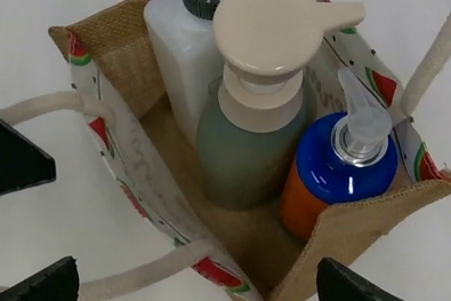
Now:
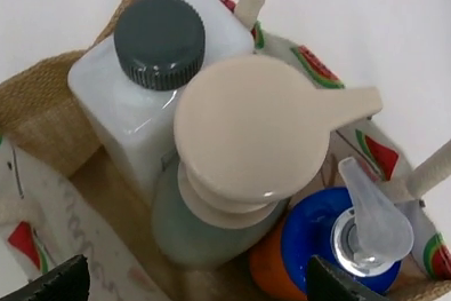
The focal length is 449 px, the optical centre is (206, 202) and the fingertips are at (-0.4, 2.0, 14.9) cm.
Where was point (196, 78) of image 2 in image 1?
out of view
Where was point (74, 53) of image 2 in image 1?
out of view
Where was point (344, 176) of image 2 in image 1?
[343, 84]
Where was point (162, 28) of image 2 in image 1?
out of view
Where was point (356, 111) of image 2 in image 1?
[345, 17]
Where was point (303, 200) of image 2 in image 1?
[317, 121]
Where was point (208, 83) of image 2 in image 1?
out of view
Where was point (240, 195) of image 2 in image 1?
[259, 70]
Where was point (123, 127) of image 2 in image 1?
[181, 46]
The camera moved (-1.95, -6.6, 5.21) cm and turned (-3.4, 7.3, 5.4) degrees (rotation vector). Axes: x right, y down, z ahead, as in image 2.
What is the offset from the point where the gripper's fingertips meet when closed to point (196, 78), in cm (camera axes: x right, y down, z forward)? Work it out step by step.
Match in image 1: out of view, so can't triangulate
Depth by eye ≈ 13.9 cm
Right of the camera = (x - centre x) × depth / focal length = (196 - 206) × 13.9 / 449 = -0.3 cm
Down from the camera = (y - centre y) × depth / focal length = (78 - 202) × 13.9 / 449 = -3.8 cm
From the fingertips = (right, down, depth) - fingertips = (-0.3, -3.8, 13.9) - (-0.4, 2.0, 14.9) = (0.1, -5.8, -1.0) cm
Between the fingers? no
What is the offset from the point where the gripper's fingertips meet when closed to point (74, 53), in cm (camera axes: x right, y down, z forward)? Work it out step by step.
Match in image 1: out of view, so can't triangulate
Depth by eye ≈ 19.4 cm
Right of the camera = (x - centre x) × depth / focal length = (74 - 206) × 19.4 / 449 = -5.7 cm
Down from the camera = (y - centre y) × depth / focal length = (53 - 202) × 19.4 / 449 = -6.4 cm
From the fingertips = (right, down, depth) - fingertips = (-5.7, -6.4, 19.4) - (-0.4, 2.0, 14.9) = (-5.3, -8.4, 4.5) cm
Between the fingers? no
